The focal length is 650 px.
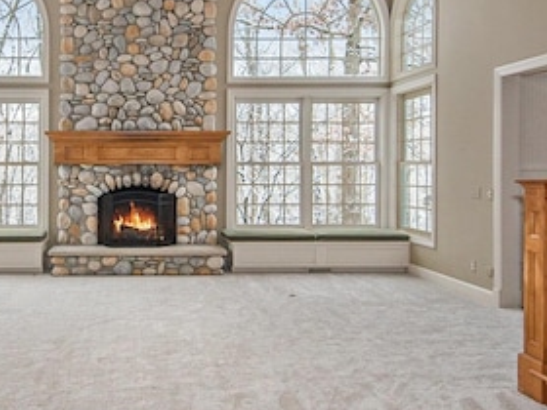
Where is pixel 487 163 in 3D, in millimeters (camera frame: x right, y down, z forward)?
(1962, -419, 6682)

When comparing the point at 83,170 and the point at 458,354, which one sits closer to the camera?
the point at 458,354

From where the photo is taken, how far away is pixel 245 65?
8.36 m

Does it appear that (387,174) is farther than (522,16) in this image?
Yes

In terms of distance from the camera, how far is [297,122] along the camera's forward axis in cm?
863

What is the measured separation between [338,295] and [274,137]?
8.43 ft

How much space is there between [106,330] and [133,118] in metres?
3.54

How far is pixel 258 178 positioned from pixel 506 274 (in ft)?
10.6

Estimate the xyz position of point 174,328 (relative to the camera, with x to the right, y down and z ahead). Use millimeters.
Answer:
(-794, 976, 5142)

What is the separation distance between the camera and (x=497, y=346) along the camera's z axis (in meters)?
5.14

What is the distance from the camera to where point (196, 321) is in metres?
5.44

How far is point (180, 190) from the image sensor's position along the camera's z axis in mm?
7998

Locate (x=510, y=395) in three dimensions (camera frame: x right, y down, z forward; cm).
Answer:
(128, 105, 406)

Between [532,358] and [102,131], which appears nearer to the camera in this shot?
[532,358]

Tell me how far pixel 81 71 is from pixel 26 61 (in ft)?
2.53

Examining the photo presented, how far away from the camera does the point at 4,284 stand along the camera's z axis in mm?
6742

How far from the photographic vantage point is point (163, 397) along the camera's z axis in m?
3.63

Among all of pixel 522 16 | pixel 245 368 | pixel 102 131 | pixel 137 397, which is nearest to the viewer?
pixel 137 397

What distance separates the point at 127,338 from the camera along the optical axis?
4.78 meters

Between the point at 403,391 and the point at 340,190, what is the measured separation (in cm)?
496

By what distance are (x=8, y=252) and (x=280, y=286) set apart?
10.4ft

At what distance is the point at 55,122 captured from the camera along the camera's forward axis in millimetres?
7729

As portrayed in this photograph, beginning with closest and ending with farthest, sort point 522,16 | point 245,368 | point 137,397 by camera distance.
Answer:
1. point 137,397
2. point 245,368
3. point 522,16
